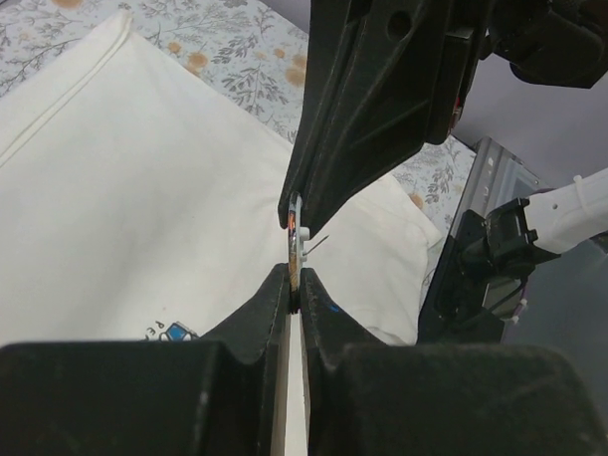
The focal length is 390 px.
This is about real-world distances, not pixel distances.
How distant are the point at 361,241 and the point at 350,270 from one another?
4.8 cm

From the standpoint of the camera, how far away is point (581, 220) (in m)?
0.429

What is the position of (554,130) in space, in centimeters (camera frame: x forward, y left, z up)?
(69.7, -44.8, 17.3)

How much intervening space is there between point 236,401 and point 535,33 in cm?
24.1

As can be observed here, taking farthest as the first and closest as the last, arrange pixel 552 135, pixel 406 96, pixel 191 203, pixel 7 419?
pixel 552 135 → pixel 191 203 → pixel 406 96 → pixel 7 419

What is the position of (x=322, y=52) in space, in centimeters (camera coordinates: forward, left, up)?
(14.5, -0.7, 6.5)

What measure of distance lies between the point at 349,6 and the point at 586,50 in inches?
6.11

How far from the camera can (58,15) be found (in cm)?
54.1

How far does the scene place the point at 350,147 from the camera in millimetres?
150

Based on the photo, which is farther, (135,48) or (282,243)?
(135,48)

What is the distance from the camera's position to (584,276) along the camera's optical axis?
2.275 feet

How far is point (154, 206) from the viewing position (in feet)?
1.545

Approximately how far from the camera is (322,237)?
0.534 meters

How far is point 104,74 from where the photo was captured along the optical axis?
52.5 cm

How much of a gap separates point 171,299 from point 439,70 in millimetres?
371

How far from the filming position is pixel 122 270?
0.429 metres

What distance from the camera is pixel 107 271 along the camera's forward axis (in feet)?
1.387

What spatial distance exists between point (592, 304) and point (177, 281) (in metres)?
0.684

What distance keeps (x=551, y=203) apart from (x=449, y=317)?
0.198 m

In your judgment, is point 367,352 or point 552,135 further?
point 552,135

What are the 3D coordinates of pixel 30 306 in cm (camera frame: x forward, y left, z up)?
(38.4, 27.5, -7.9)

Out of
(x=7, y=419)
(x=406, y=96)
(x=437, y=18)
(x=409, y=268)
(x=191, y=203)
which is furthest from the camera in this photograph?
(x=409, y=268)
